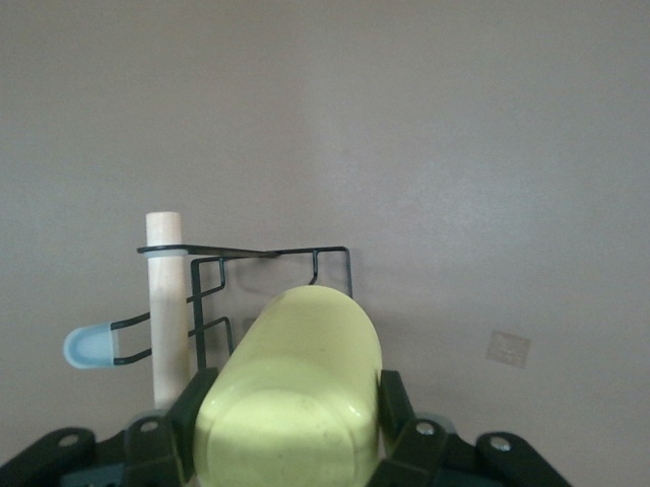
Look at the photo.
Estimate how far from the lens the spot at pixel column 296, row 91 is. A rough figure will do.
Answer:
~13 inches
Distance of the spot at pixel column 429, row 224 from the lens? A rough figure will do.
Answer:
~12 inches
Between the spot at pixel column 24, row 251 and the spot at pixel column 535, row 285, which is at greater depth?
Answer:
the spot at pixel column 24, row 251
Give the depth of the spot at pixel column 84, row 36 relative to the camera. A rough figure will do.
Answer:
~14 inches
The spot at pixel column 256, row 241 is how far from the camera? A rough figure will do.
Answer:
~13 inches
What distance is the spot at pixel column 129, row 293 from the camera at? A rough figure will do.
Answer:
~14 inches
